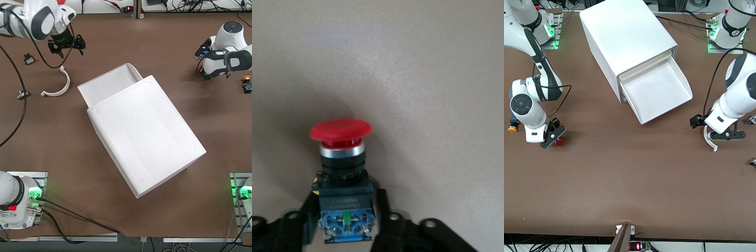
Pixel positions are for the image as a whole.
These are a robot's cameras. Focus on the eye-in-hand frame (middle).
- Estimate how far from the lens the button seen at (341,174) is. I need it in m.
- About 0.123 meters.
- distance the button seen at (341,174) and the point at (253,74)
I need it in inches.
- About 3.6 inches.
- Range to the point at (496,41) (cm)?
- Approximately 15.3 centimeters.
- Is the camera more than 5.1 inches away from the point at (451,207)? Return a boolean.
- True
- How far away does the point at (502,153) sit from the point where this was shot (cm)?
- Roughly 16.7 centimeters.
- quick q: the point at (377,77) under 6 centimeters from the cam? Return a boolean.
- False
